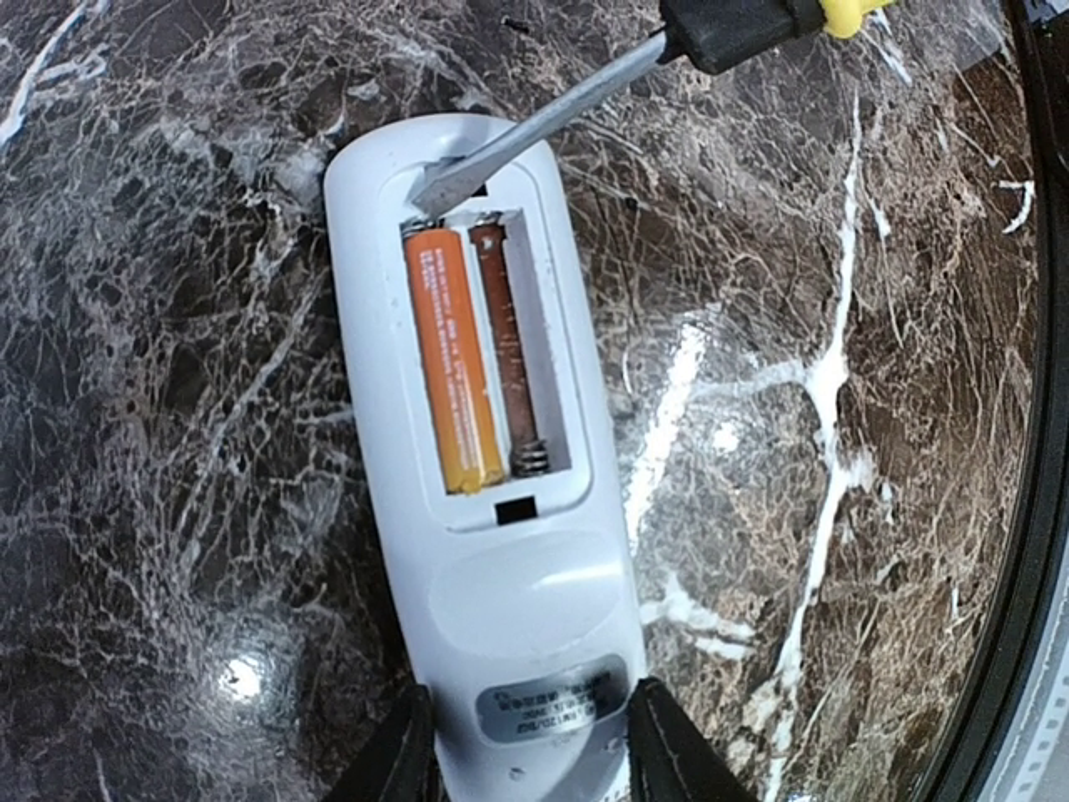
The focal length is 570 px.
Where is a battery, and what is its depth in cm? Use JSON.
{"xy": [455, 371], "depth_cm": 9.1}
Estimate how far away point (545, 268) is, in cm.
9.6
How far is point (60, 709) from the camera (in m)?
0.085
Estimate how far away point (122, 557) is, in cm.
9.3
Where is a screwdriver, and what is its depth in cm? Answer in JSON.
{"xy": [719, 34], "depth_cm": 5.8}
